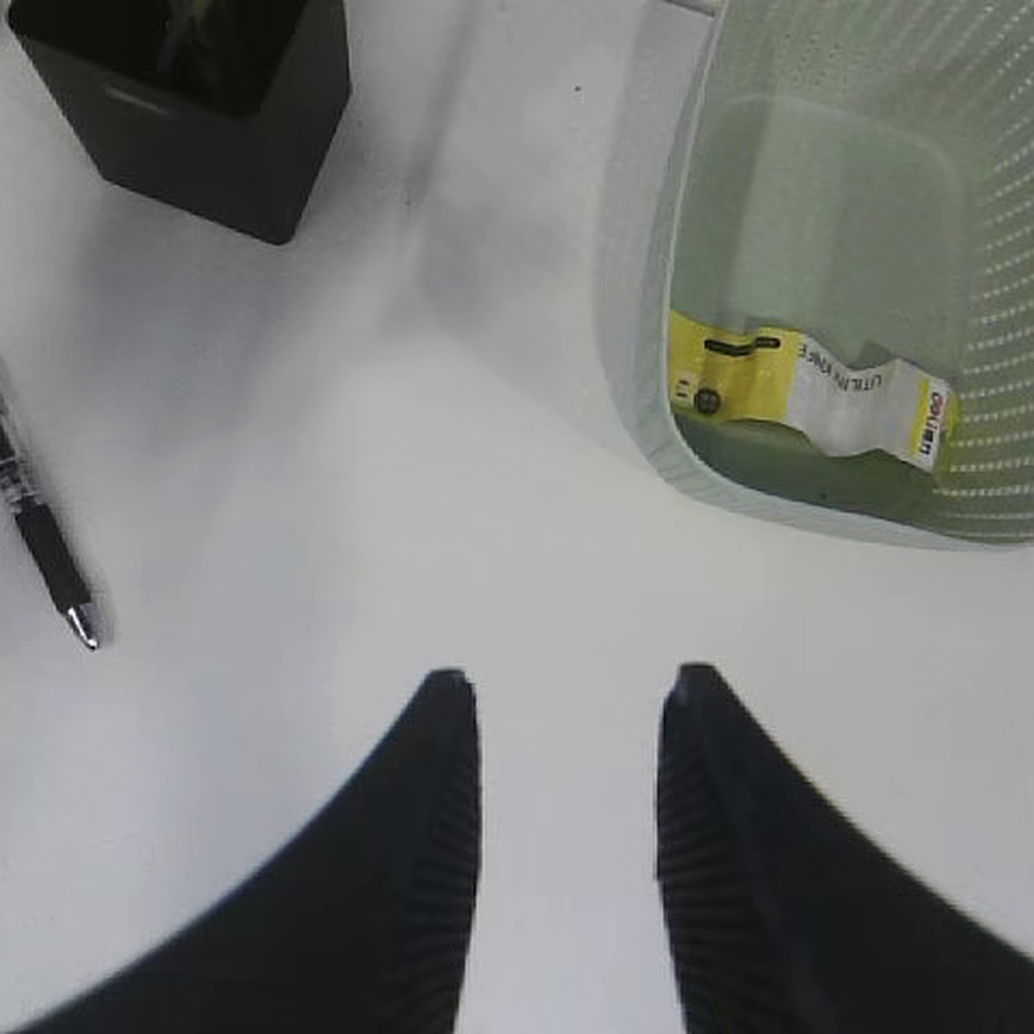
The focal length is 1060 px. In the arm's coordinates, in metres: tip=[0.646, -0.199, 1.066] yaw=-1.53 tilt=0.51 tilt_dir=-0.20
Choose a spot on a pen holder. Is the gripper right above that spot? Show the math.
Pen holder: pixel (205, 106)
Going straight down, the gripper lands at: (455, 591)
Offset right in the picture ≈ -0.076 m
Offset up in the picture ≈ 0.145 m
Picture right, in the arm's axes = (cos(yaw), sin(yaw)) = (cos(-1.53), sin(-1.53)) = (0.041, -0.999)
Picture up, in the arm's axes = (-sin(yaw), cos(yaw)) = (0.999, 0.041)
Move = offset right × picture right + offset up × picture up = -0.076 × (0.041, -0.999) + 0.145 × (0.999, 0.041) = (0.142, 0.082) m
Goal = tip + move = (0.646, -0.199) + (0.142, 0.082) = (0.788, -0.117) m
Distance to move = √(0.142² + 0.082²) = 0.164 m
Lined up (within 0.02 m)? 0.164 ≥ 0.02, so no
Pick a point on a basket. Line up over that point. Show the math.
Basket: pixel (903, 177)
Going straight down, the gripper lands at: (455, 591)
Offset right in the picture ≈ 0.191 m
Offset up in the picture ≈ 0.173 m
Picture right, in the arm's axes = (cos(yaw), sin(yaw)) = (cos(-1.53), sin(-1.53)) = (0.041, -0.999)
Picture up, in the arm's axes = (-sin(yaw), cos(yaw)) = (0.999, 0.041)
Move = offset right × picture right + offset up × picture up = 0.191 × (0.041, -0.999) + 0.173 × (0.999, 0.041) = (0.181, -0.184) m
Goal = tip + move = (0.646, -0.199) + (0.181, -0.184) = (0.827, -0.383) m
Distance to move = √(0.181² + (-0.184)²) = 0.258 m
Lined up before moving (within 0.02 m)? 0.258 ≥ 0.02, so no
